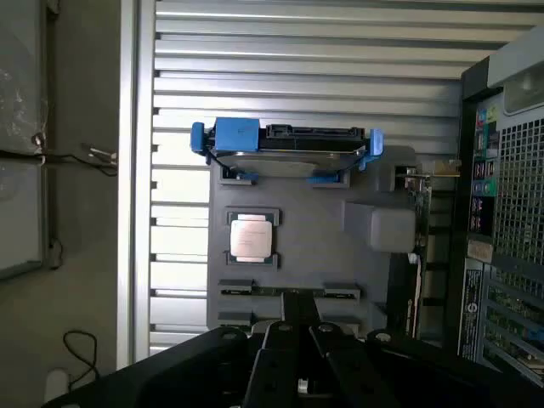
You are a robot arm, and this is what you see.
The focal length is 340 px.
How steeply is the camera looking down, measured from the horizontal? approx. 88°
